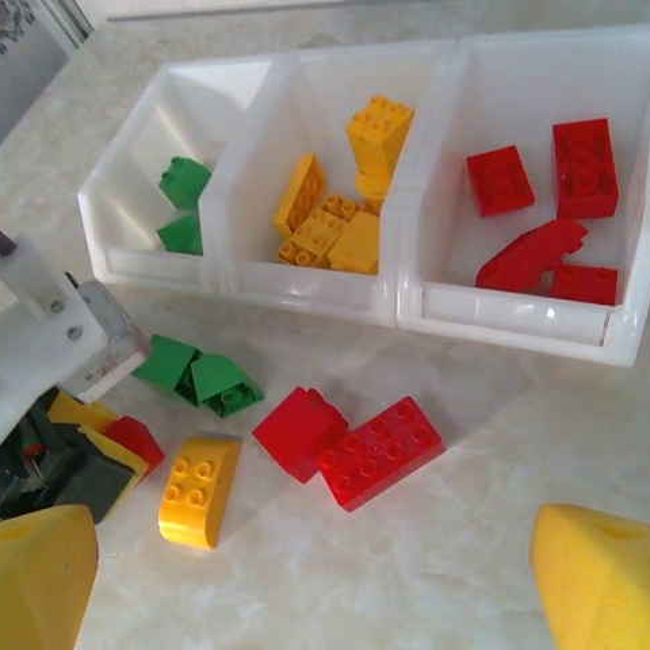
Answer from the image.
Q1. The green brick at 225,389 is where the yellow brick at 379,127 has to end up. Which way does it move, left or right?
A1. left

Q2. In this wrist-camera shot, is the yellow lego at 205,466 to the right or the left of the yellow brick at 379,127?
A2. left

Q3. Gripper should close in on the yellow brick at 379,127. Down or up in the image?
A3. up

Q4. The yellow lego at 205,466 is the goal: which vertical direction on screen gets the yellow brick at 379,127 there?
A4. down

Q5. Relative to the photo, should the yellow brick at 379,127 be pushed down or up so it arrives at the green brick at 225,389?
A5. down

